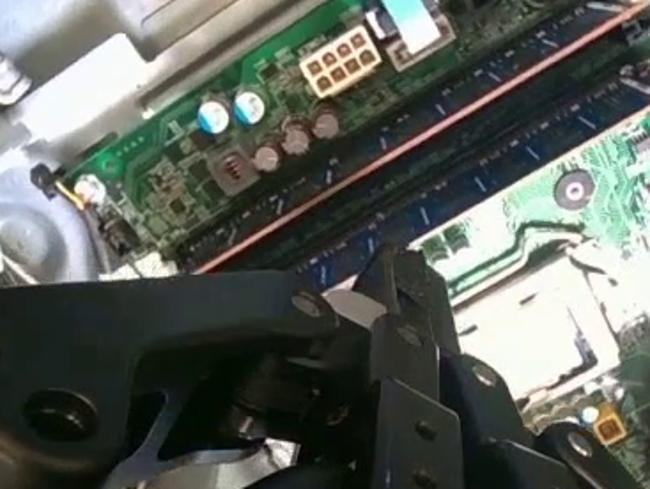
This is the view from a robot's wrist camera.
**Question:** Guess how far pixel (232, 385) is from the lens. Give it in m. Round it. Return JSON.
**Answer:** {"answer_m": 0.11}

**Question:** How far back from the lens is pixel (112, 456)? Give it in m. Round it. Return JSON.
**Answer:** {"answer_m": 0.07}

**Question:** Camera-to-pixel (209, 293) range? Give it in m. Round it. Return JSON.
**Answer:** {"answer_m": 0.10}

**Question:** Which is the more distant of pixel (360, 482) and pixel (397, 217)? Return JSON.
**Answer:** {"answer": "pixel (397, 217)"}

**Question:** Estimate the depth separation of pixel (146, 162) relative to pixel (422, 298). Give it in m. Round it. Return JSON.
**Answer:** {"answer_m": 0.06}

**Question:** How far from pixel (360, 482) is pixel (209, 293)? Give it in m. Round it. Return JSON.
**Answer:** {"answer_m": 0.04}

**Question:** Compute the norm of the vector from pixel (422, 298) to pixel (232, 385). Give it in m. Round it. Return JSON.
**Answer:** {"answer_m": 0.05}

